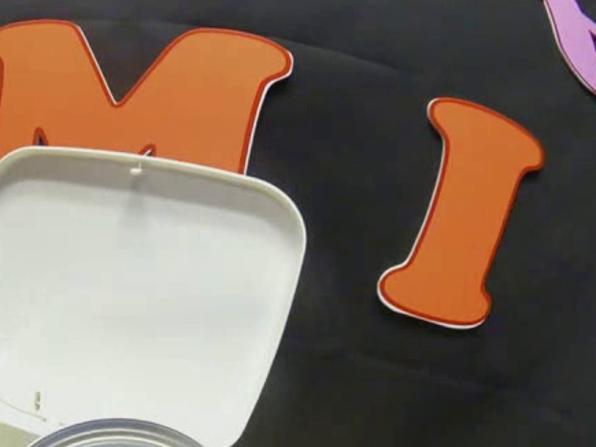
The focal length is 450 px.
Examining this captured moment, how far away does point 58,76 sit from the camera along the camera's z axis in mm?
398

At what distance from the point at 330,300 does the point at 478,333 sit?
0.637 ft

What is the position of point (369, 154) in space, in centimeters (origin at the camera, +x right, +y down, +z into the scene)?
(7.7, -8.1, 44.7)

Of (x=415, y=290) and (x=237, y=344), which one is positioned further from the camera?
(x=415, y=290)

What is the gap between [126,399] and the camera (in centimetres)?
21.8

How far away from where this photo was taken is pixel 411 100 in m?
0.443

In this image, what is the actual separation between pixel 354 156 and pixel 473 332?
258 millimetres

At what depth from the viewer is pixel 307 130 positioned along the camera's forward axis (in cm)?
43.8

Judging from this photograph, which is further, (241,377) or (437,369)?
(437,369)

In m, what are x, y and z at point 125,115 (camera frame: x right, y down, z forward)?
(-0.159, -0.129, 0.410)

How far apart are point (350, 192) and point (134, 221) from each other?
0.906 ft

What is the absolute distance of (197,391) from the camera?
22.2cm

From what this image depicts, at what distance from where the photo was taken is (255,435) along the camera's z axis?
497 mm

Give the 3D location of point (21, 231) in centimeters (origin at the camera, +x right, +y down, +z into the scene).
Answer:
(-14.8, -0.1, 20.7)

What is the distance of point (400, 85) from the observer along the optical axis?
0.439 meters

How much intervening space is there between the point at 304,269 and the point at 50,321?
0.289 m

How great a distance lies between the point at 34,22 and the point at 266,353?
0.457 meters

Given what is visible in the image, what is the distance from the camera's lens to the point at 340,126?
441 millimetres

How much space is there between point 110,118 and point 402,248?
0.330m

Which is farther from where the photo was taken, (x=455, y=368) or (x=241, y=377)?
(x=455, y=368)

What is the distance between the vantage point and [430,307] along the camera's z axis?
47.8cm
